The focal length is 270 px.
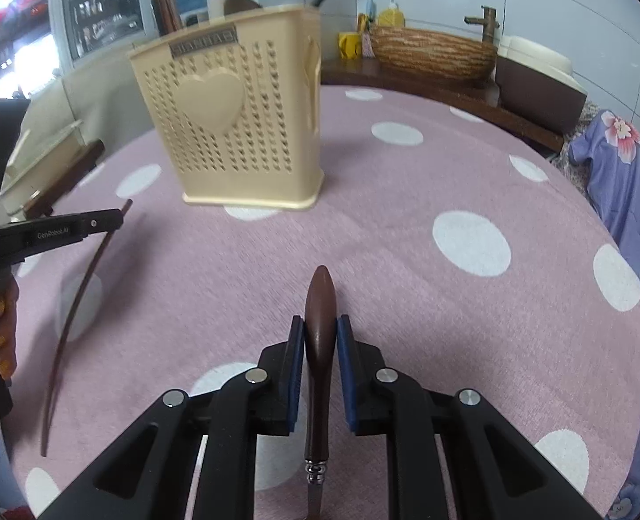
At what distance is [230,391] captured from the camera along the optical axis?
0.068 m

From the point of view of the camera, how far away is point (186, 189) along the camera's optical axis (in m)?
0.228

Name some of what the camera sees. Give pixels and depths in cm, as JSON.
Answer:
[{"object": "woven basket", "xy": [432, 53], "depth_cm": 46.3}, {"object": "spoon", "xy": [320, 323], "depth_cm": 11.5}]

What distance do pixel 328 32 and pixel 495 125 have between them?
0.678 m

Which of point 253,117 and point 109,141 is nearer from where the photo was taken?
point 253,117

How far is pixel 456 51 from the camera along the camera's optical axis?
0.434 m

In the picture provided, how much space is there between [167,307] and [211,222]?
84 millimetres

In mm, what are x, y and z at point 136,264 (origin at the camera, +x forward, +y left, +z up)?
(190, 152, -4)

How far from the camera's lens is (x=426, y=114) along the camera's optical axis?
364 millimetres

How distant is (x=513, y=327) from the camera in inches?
5.42

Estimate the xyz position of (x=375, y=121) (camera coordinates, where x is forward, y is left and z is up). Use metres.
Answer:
(0.339, -0.078, 0.193)

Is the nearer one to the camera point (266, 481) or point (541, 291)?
point (266, 481)

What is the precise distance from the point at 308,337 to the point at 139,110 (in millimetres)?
1111

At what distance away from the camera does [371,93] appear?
1.452ft

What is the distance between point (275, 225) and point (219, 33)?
14.7 cm

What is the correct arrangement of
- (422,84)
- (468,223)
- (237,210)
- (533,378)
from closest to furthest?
(533,378), (468,223), (237,210), (422,84)

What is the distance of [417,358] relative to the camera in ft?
0.440

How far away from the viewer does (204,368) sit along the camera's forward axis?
13.5cm
